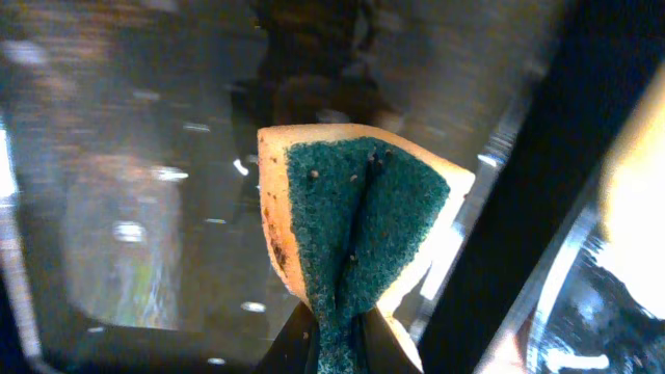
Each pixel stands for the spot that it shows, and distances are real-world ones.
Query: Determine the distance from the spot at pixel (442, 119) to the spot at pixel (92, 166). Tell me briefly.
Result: It comes to 124 millimetres.
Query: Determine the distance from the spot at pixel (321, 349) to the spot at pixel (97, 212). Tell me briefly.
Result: It comes to 101 millimetres.
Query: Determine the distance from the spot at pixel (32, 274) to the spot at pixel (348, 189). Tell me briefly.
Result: It comes to 138 millimetres.
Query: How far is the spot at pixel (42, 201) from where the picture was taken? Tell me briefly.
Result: That's 120 millimetres.
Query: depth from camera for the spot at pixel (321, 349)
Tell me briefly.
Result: The spot at pixel (321, 349) sits about 80 millimetres away.
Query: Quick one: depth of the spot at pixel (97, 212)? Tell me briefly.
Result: About 125 millimetres from the camera.
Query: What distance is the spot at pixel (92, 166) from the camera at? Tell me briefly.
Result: I'd estimate 117 millimetres.
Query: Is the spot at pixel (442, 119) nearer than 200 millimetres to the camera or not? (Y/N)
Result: Y
